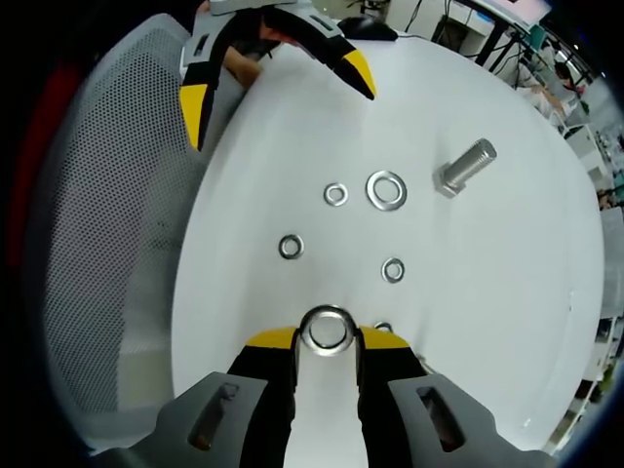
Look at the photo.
If the arm is centered on the small washer at column 289, row 238 and needs to be centered on the large bolt at column 451, row 177, does it move left or right in the camera view? -> right
If the arm must approach the large bolt at column 451, row 177 from the side without crossing over the small washer at column 289, row 238 in the image, should it come from the right or left? -> right
